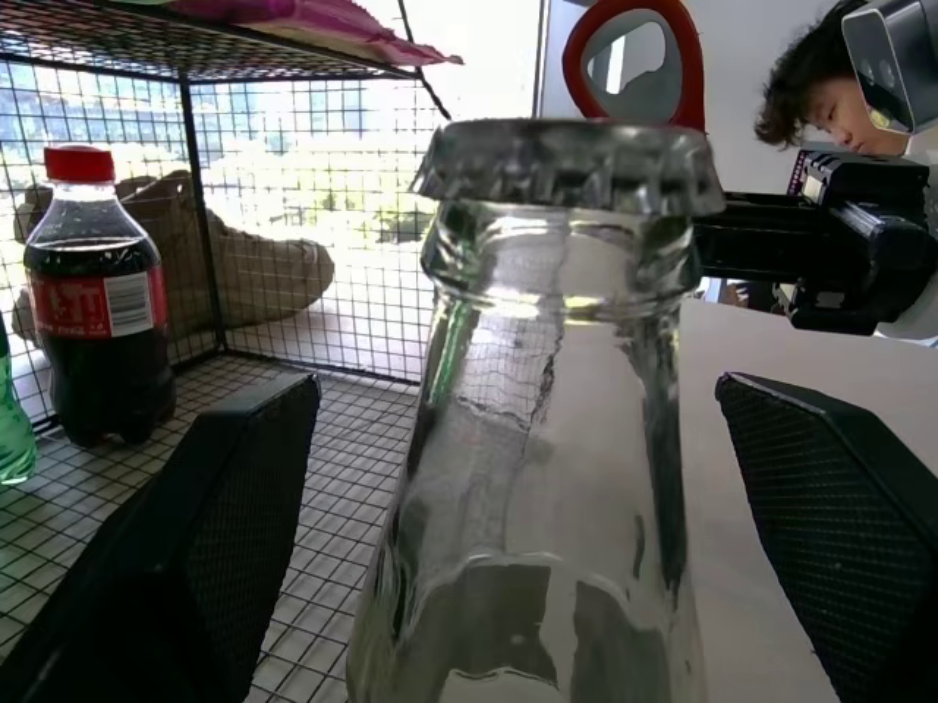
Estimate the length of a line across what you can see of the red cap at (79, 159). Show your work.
Physical span ~ 1.7 cm
Opposite edges: (79, 145), (79, 182)
Span in the image = 182 - 145 = 37 px
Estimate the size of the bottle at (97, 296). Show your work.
Physical span ~ 15.2 cm
Opposite edges: (71, 145), (123, 438)
Span in the image = sqrt((123 - 71)**2 + (438 - 145)**2) = 298 px
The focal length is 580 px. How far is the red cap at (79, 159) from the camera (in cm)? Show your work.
Distance = focal length * physical span / span in the image = 580 * 1.7 / 37 = 26.6 cm
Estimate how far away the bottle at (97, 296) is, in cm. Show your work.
Distance = focal length * physical span / span in the image = 580 * 15.2 / 298 = 29.6 cm
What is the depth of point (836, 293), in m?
0.182
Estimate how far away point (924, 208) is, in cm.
16.8
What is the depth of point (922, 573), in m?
0.055
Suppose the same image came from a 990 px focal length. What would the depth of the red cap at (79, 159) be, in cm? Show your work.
Distance = focal length * physical span / span in the image = 990 * 1.7 / 37 = 45.5 cm
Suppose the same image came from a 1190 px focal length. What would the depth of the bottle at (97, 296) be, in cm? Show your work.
Distance = focal length * physical span / span in the image = 1190 * 15.2 / 298 = 60.7 cm
